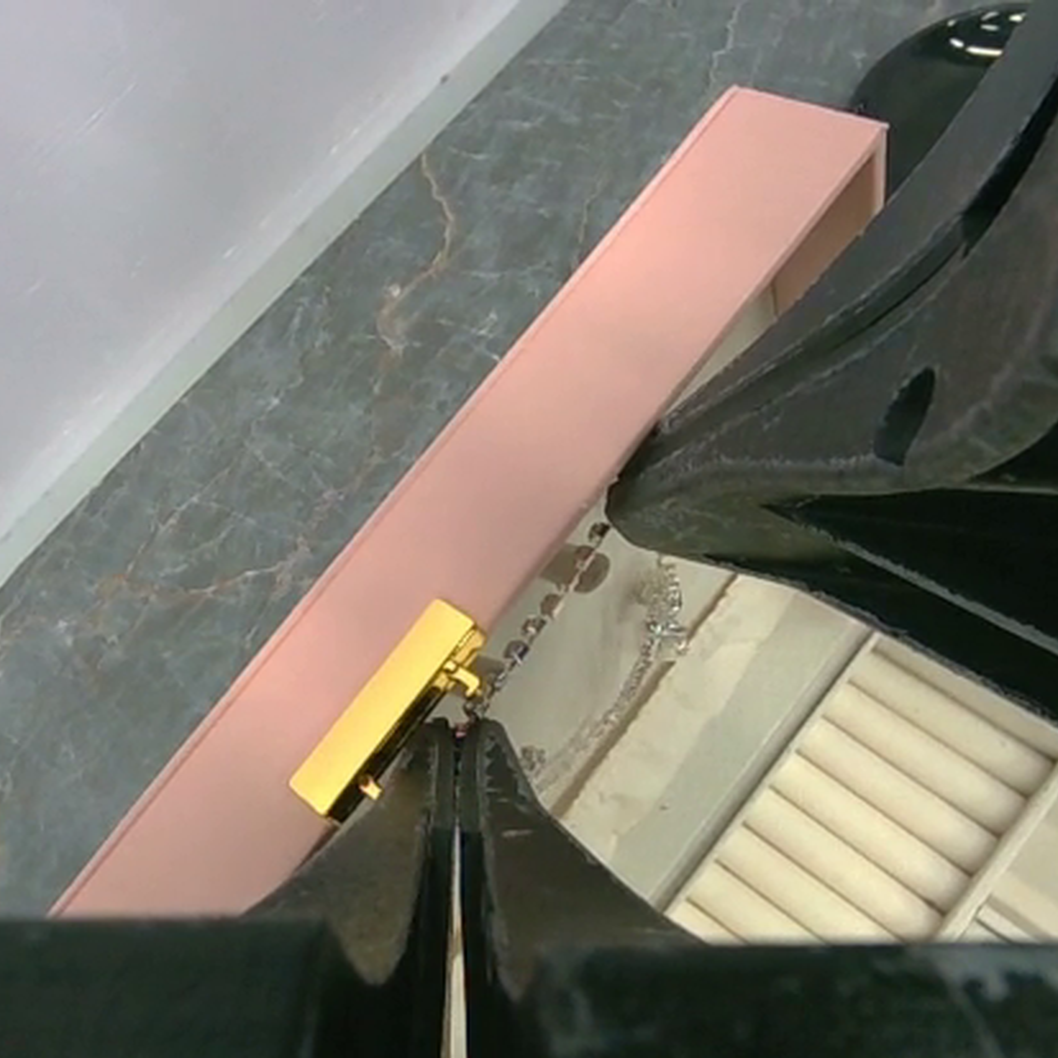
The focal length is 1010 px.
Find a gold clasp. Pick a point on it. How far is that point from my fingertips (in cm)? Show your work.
Where the fingertips would meet: pixel (460, 744), depth ≈ 14.9 cm
Gold clasp: pixel (385, 710), depth ≈ 13.1 cm
Ahead = object depth - fingertip depth = 13.1 - 14.9 = -1.8 cm
Right of the fingertips ≈ -0.9 cm
Down from the fingertips ≈ -0.7 cm
Total distance = √(ahead² + right² + down²) = √((-1.8)² + (-0.9)² + (-0.7)²) = 2.1 cm
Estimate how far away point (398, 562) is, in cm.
14.5
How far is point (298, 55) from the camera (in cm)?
42.7
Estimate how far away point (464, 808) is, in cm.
10.7
